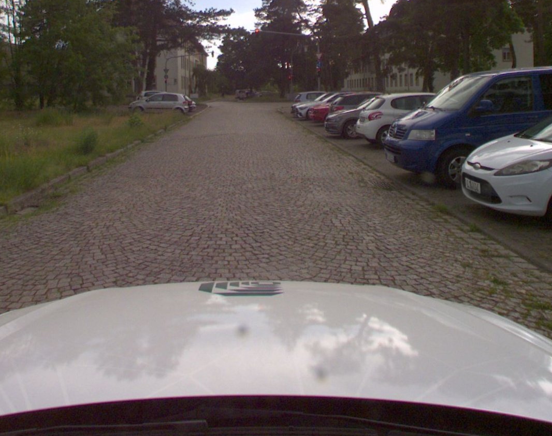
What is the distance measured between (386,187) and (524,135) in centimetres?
240

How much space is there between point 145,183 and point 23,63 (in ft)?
89.9

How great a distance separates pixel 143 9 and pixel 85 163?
40197 millimetres

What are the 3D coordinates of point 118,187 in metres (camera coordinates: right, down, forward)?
(-2.64, -0.48, 8.33)

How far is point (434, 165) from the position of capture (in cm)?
851

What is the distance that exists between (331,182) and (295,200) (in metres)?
1.81

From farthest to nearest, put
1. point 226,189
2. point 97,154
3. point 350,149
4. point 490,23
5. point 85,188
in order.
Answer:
point 490,23, point 350,149, point 97,154, point 85,188, point 226,189

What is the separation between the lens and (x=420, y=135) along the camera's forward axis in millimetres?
8658

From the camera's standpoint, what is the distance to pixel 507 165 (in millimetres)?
6299

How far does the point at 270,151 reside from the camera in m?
12.5

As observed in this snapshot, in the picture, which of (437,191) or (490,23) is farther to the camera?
(490,23)

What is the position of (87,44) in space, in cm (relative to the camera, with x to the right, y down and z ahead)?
(-1174, -1028, 2882)

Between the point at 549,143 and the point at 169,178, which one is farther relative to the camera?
the point at 169,178

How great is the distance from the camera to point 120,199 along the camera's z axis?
289 inches

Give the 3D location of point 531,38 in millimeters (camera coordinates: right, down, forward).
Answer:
(40120, -27772, 78769)

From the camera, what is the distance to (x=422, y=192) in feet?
26.8

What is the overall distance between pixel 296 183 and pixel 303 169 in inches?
54.7

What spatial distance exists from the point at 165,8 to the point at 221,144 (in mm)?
38668

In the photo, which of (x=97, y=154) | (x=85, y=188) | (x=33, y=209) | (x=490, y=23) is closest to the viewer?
(x=33, y=209)

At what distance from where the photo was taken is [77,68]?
85.5 ft

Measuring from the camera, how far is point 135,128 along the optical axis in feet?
57.0

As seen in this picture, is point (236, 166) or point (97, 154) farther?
point (97, 154)

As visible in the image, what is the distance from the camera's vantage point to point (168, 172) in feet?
31.3
